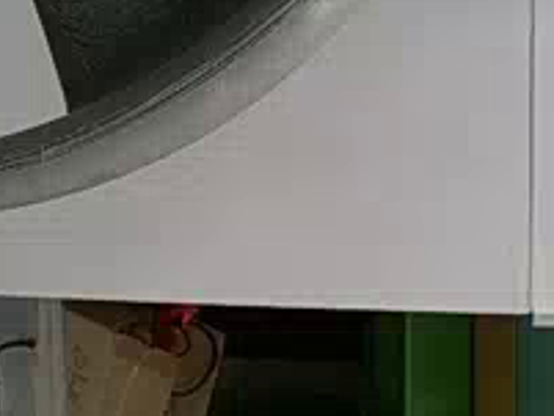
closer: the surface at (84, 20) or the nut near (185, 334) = no nut in view
nearest to cam (the surface at (50, 392)|the surface at (478, 106)) = surface at (478, 106)
